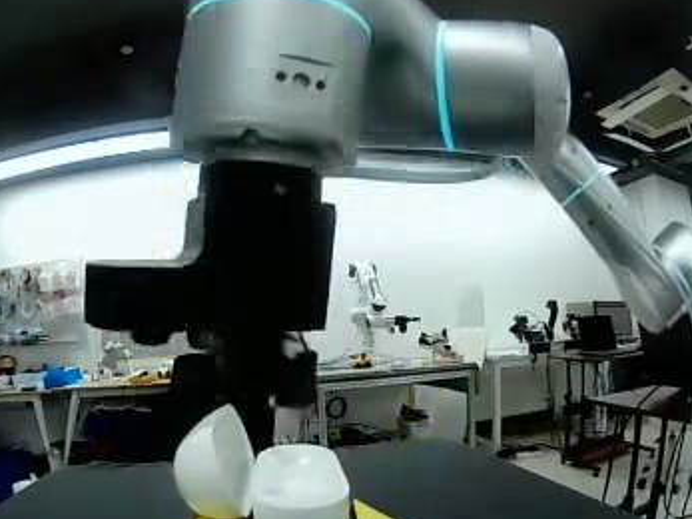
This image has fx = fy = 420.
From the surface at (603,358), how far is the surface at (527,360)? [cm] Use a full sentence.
A string stretched from the surface at (603,358) to the surface at (527,360) would measure 68.7 cm.

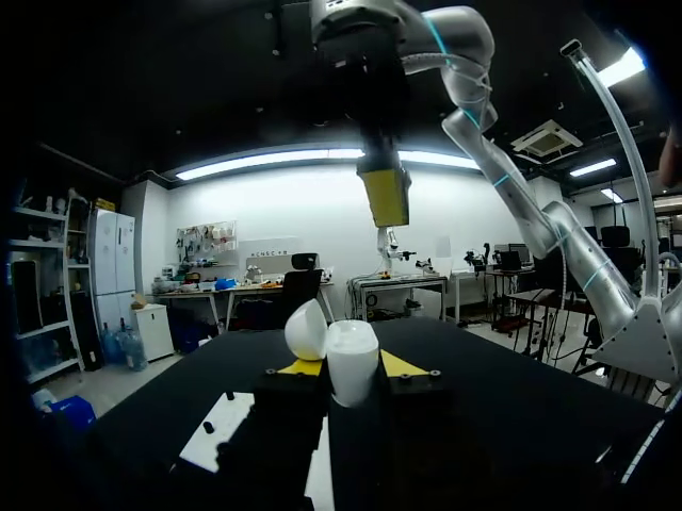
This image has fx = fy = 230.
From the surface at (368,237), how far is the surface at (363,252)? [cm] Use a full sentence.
A string stretched from the surface at (368,237) to the surface at (363,252) would measure 21.9 cm.

